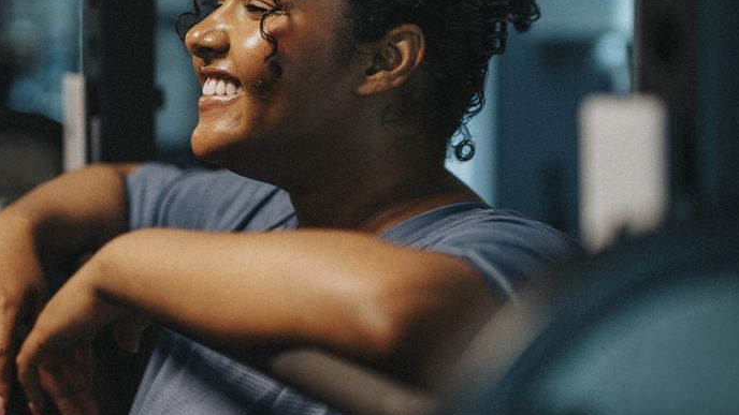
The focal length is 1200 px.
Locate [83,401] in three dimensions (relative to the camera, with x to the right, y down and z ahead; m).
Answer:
(-0.23, 0.16, 0.99)

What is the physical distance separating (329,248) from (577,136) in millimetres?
1903

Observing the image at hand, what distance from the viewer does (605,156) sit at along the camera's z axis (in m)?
0.59

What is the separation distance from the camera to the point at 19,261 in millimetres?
1082

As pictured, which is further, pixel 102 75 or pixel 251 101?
pixel 102 75

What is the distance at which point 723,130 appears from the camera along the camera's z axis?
0.58 meters

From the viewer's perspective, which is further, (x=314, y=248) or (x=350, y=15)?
(x=350, y=15)

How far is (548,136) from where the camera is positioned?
2.49 m

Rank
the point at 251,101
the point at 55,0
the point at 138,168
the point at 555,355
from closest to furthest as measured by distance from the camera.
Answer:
1. the point at 555,355
2. the point at 251,101
3. the point at 138,168
4. the point at 55,0

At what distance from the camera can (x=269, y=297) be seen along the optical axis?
2.24 feet

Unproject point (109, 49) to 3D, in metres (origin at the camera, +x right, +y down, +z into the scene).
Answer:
(-0.29, -0.18, 1.33)

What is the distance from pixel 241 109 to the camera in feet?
3.18

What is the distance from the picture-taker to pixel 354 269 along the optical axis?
67cm

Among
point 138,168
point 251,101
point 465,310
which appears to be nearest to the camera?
point 465,310

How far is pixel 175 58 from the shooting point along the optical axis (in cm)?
477

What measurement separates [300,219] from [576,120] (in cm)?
158

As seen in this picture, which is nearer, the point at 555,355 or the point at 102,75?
the point at 555,355

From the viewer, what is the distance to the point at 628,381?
47cm

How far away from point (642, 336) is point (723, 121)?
0.54 feet

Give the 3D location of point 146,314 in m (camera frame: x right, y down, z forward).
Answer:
(-0.15, 0.07, 0.79)

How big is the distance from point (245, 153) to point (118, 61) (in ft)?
1.35

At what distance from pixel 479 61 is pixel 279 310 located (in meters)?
0.47

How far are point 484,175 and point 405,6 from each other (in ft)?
4.36
